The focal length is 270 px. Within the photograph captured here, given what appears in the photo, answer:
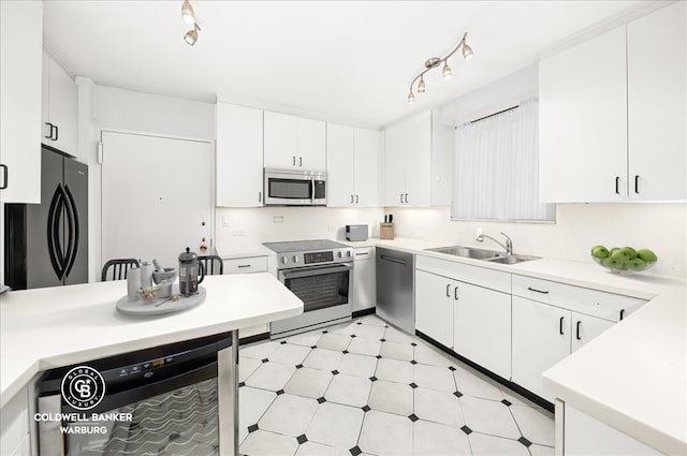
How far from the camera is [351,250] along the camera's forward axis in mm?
3213

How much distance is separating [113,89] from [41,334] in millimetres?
2700

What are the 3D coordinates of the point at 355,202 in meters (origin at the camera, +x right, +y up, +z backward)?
(0.17, 0.35, -3.70)

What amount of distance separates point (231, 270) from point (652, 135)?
10.5 ft

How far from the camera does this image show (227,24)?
176 centimetres

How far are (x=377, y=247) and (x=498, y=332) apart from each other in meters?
1.62

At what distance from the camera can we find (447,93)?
2.78 m

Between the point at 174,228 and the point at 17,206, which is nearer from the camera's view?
the point at 17,206

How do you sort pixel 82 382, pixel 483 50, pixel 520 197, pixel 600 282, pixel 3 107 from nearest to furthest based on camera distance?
pixel 82 382 → pixel 3 107 → pixel 600 282 → pixel 483 50 → pixel 520 197

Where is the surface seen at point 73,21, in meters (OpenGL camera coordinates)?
(-1.72, 1.31, -1.75)

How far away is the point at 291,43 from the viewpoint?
196cm

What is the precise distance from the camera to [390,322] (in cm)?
322

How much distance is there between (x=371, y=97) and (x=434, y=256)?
1.79m

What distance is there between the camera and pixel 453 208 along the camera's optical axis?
3.23m

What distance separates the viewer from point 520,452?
152cm

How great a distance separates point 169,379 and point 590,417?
4.28ft

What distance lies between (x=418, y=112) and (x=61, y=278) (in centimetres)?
372

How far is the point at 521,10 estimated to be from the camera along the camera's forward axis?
5.33 ft

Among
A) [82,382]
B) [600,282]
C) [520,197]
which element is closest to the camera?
[82,382]

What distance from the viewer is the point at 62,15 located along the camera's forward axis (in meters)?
1.69

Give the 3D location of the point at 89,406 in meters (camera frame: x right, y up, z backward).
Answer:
(-0.83, -0.58, -0.90)

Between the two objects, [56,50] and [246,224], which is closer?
[56,50]
